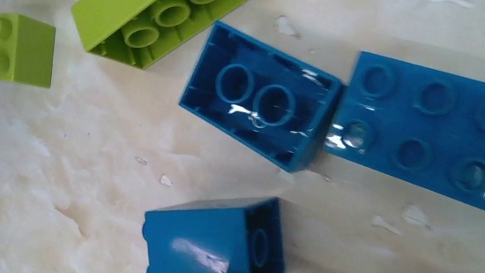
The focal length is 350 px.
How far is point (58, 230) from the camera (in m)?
0.18
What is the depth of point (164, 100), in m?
0.15
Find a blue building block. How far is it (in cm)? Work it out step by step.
Pixel: (266, 98)
Opposite edges: (240, 141), (283, 53)
Apparent span = sqrt((283 - 240)^2 + (141 - 53)^2) = 98 px
Real span ≈ 3.0 cm
Distance = focal length * real span / apparent span = 350 * 3.0 / 98 = 10.7 cm
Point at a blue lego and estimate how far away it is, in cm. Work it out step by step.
Pixel: (458, 136)
Opposite edges: (430, 189), (470, 80)
Apparent span = sqrt((470 - 430)^2 + (189 - 80)^2) = 116 px
Real span ≈ 3.1 cm
Distance = focal length * real span / apparent span = 350 * 3.1 / 116 = 9.4 cm
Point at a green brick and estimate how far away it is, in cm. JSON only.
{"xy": [156, 1], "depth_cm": 12.4}
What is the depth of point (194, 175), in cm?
14.8
